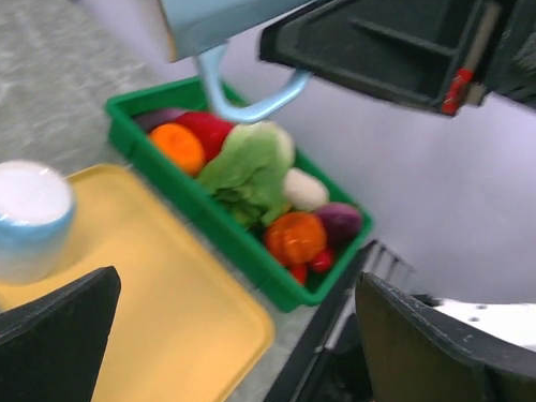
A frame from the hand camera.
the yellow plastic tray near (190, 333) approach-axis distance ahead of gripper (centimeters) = 12.2
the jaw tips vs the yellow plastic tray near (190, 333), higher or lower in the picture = higher
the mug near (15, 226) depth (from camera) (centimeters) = 34.0
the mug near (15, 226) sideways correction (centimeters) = left by 18.9
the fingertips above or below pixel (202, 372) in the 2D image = above
